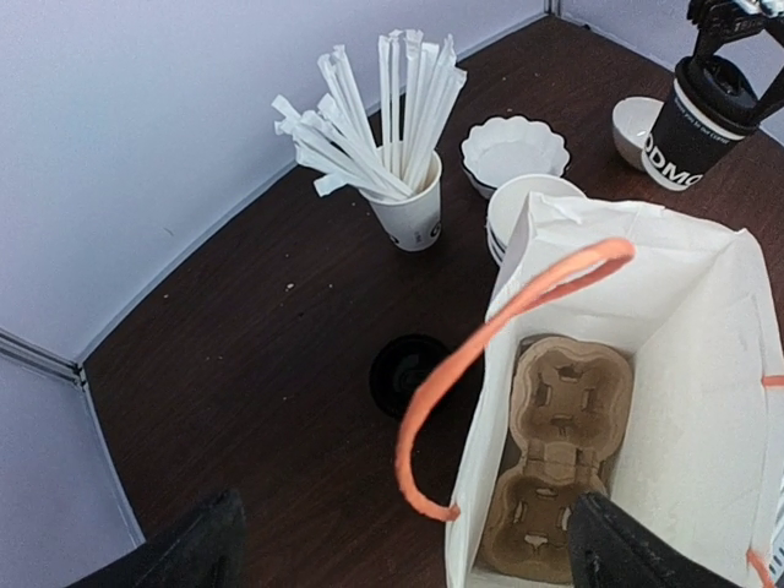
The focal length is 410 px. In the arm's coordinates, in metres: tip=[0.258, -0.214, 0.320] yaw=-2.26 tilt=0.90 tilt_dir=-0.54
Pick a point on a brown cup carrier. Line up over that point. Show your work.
Brown cup carrier: at (570, 404)
Spot straight below the gripper: (468, 503)
Error right in the image: about 0.100 m
Error up in the image: about 0.083 m
Image right, in the arm's axes = (cos(yaw), sin(yaw)) = (cos(-2.26), sin(-2.26)) = (-0.636, -0.772)
Image up, in the arm's axes = (-sin(yaw), cos(yaw)) = (0.772, -0.636)
Move = error right * image right + error up * image up = 0.100 * (-0.636, -0.772) + 0.083 * (0.772, -0.636) = (0.000, -0.130) m
Target = tip + move = (0.258, -0.214) + (0.000, -0.130) = (0.258, -0.344) m
Distance to move = sqrt(0.000^2 + (-0.130)^2) = 0.130 m
Lined up before the move (within 0.02 m)? 0.130 >= 0.02, so no
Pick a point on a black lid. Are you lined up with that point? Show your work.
Black lid: at (407, 360)
Spot straight below the gripper: (468, 503)
Error right in the image: about -0.057 m
Error up in the image: about 0.146 m
Image right, in the arm's axes = (cos(yaw), sin(yaw)) = (cos(-2.26), sin(-2.26)) = (-0.636, -0.772)
Image up, in the arm's axes = (-sin(yaw), cos(yaw)) = (0.772, -0.636)
Move = error right * image right + error up * image up = -0.057 * (-0.636, -0.772) + 0.146 * (0.772, -0.636) = (0.149, -0.049) m
Target = tip + move = (0.258, -0.214) + (0.149, -0.049) = (0.407, -0.263) m
Distance to move = sqrt(0.149^2 + (-0.049)^2) = 0.157 m
Lined up (within 0.02 m)? 0.157 >= 0.02, so no
